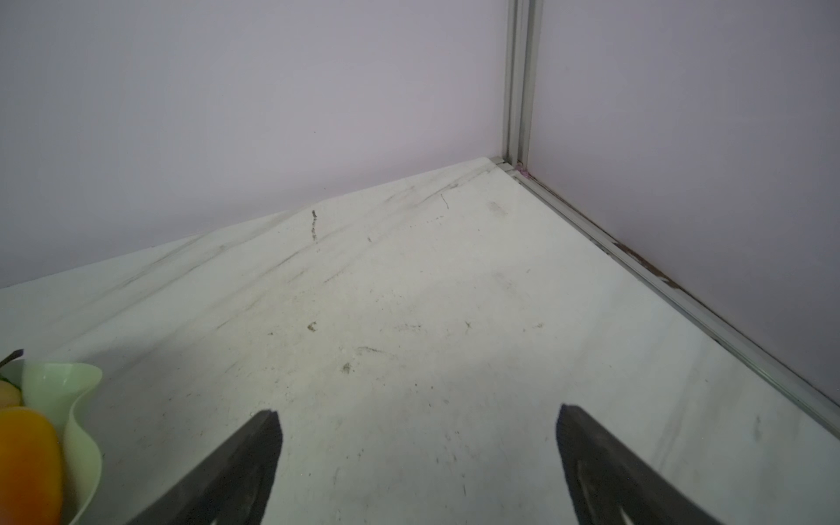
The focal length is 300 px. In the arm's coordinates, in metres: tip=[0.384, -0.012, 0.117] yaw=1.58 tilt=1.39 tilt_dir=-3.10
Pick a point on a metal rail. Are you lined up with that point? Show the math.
Metal rail: pixel (682, 300)
Going straight down, the gripper lands at: (441, 517)
Offset right in the image ≈ 0.218 m
Offset up in the image ≈ 0.132 m
Image right, in the arm's axes = (cos(yaw), sin(yaw)) = (cos(1.58), sin(1.58)) = (-0.009, 1.000)
Image up, in the arm's axes = (-sin(yaw), cos(yaw)) = (-1.000, -0.009)
Move = offset right × image right + offset up × image up = 0.218 × (-0.009, 1.000) + 0.132 × (-1.000, -0.009) = (-0.134, 0.217) m
Goal = tip + move = (0.384, -0.012) + (-0.134, 0.217) = (0.250, 0.205) m
Distance to move = √((-0.134)² + 0.217²) = 0.255 m
Lined up (within 0.02 m)? 0.255 ≥ 0.02, so no
